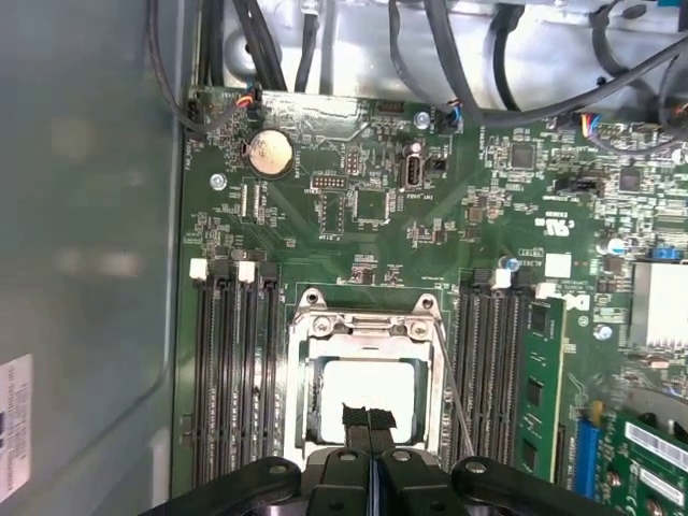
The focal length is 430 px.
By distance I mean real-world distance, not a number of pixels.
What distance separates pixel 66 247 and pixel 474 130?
0.591ft

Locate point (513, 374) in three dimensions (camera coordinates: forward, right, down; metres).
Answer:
(0.211, 0.085, 0.055)

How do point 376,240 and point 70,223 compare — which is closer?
point 70,223

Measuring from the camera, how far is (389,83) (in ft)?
0.717

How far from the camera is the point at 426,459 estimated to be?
11.3cm

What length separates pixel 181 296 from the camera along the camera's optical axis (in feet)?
0.652

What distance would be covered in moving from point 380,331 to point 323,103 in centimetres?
11.2

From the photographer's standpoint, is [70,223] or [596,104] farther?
[596,104]

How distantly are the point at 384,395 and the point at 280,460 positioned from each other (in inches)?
3.88

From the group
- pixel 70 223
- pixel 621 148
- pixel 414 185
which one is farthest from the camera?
pixel 621 148

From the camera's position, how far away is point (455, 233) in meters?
0.210

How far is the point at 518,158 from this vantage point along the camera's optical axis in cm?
21.1

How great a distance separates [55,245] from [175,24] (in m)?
0.127

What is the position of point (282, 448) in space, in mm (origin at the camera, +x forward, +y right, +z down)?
(206, -29, 90)

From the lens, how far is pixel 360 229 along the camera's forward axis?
20.6cm

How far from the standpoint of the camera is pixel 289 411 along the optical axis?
0.205 metres

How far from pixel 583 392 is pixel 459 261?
0.096 meters

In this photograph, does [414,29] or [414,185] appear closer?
[414,185]

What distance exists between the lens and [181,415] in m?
0.202

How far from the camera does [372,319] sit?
0.203 metres

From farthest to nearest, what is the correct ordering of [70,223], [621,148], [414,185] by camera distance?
[621,148] → [414,185] → [70,223]

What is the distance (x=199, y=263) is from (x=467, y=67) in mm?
166

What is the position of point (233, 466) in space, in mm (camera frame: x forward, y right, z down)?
(203, -52, 97)
